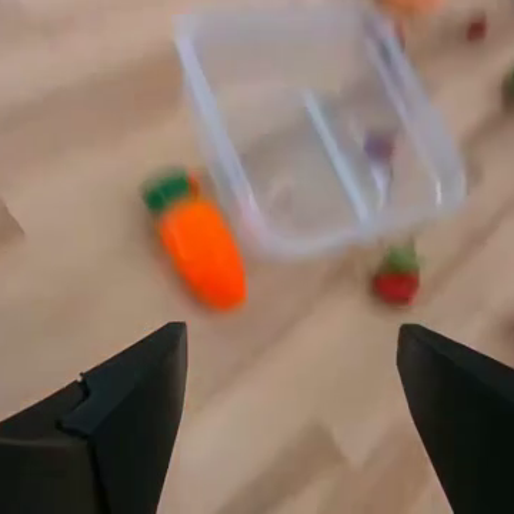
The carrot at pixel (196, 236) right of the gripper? no
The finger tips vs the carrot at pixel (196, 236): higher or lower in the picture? lower
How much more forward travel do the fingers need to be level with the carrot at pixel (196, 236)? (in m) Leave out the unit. 0.204
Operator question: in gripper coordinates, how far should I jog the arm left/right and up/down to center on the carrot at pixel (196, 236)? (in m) left 0.049; down 0.034
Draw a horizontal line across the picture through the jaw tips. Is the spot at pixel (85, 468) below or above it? below
